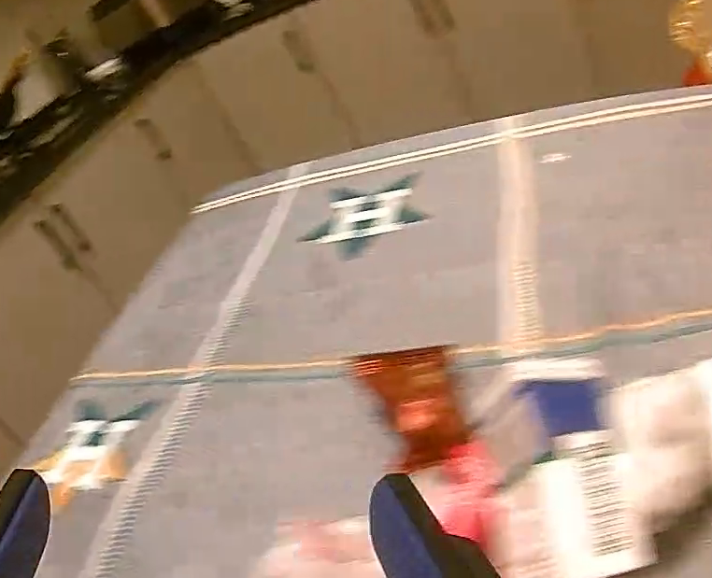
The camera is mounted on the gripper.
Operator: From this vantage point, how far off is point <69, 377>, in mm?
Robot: 1072 mm
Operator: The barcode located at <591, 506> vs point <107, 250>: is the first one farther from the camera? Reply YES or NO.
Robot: NO
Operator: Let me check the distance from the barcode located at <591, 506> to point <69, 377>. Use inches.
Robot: 44.7 in
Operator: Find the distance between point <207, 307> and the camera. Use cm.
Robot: 43.8 cm
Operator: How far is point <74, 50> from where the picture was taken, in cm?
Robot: 164.5 cm
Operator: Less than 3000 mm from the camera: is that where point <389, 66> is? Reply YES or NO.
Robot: YES
